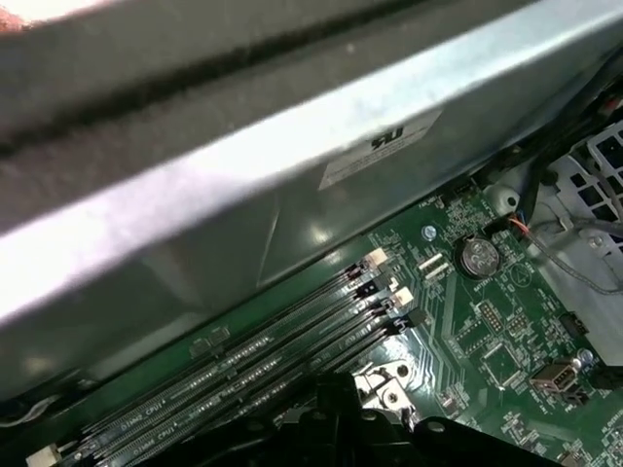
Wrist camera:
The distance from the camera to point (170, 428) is 151 mm.
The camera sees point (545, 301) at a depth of 201 mm.
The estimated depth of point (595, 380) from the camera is 189 mm.
